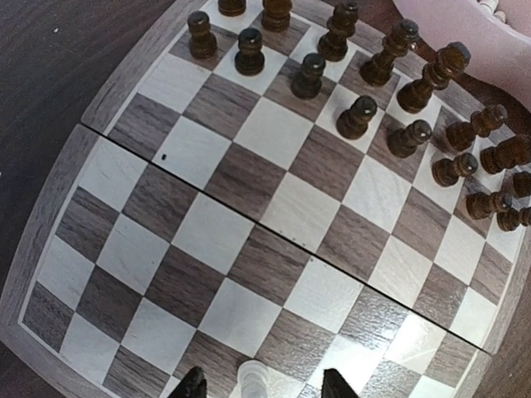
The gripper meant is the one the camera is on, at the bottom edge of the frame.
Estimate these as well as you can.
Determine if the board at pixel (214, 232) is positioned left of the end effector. yes
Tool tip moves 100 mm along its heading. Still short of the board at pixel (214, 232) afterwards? no
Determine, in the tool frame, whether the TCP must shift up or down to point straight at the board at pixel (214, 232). up
